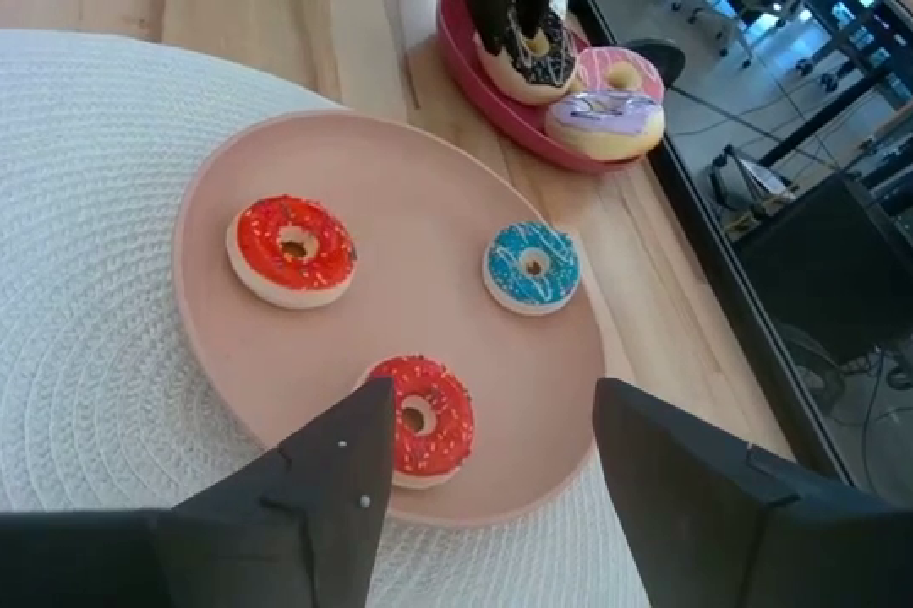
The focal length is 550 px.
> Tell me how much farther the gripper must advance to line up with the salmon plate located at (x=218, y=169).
approximately 116 millimeters
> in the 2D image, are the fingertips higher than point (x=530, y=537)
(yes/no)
yes
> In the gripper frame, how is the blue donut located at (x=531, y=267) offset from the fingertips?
right 28 millimeters, then down 20 millimeters, then forward 165 millimeters
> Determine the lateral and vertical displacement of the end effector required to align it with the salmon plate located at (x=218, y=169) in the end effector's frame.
left 99 millimeters, then up 33 millimeters
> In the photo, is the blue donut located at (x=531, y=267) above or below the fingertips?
above
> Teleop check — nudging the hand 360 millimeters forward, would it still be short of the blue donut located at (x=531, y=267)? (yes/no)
no
